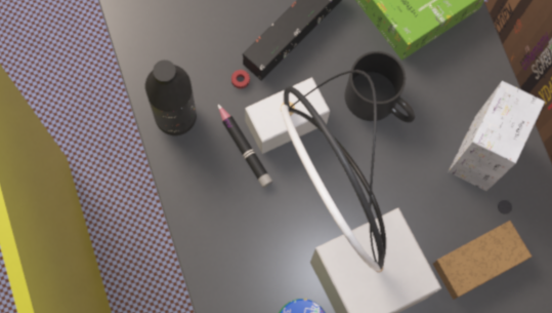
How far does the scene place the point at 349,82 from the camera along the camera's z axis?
1.340m

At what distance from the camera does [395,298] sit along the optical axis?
1208 mm

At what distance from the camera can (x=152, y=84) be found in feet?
4.086

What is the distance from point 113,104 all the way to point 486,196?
3.672 feet

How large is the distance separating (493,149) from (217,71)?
0.439 metres

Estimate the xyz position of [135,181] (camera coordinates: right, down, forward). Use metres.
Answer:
(-0.331, 0.058, 2.173)

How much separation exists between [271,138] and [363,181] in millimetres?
227

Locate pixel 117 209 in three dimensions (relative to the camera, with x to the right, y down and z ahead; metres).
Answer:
(-0.371, 0.124, 2.153)

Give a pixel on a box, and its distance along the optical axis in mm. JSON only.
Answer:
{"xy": [293, 26], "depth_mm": 1391}

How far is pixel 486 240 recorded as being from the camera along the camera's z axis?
1.319 meters

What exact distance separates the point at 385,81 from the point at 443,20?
0.126 m

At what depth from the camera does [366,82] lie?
4.638 feet

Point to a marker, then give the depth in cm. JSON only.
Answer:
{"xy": [245, 148], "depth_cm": 136.6}

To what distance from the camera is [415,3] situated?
1388mm

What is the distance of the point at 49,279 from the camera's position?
55.33 inches

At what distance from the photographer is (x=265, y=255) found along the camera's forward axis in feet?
4.400
